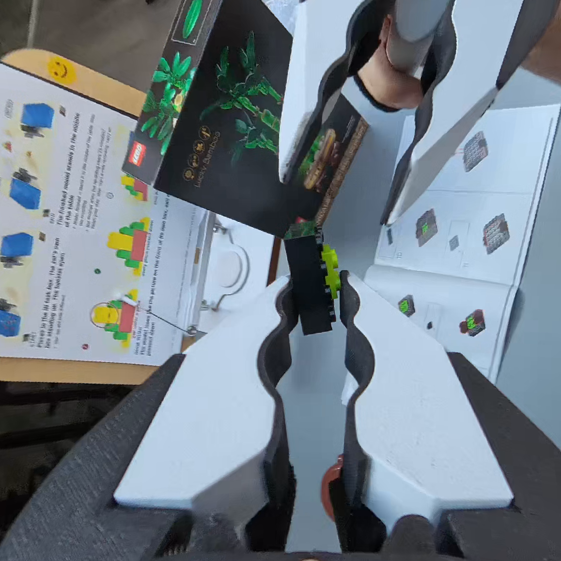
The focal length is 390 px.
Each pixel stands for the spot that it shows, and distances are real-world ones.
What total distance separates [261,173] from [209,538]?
16.69 inches

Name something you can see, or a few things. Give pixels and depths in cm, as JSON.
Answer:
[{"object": "open building booklet", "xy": [471, 230], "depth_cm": 43.4}, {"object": "black set box", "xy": [229, 130], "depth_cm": 40.2}, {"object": "small black lego assembly", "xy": [312, 290], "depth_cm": 12.4}, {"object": "large printed instruction sheet", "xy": [8, 210], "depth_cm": 43.0}, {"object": "lime green brick", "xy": [329, 268], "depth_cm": 12.8}]

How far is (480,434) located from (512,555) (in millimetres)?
22

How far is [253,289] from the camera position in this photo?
0.635m

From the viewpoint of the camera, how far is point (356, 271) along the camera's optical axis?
524 millimetres

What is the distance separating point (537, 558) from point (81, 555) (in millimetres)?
66

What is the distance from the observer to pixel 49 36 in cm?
359.5

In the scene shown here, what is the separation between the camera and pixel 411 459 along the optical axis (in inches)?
2.56

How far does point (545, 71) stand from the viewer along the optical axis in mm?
273

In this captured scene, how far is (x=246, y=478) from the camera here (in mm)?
67

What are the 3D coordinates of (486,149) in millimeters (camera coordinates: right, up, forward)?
(241, 149, 439)

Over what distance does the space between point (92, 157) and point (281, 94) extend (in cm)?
21.7

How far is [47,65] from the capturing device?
449 millimetres

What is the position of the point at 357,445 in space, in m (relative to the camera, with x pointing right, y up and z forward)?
(0.015, -0.031, 0.069)

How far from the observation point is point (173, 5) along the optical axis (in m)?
2.417
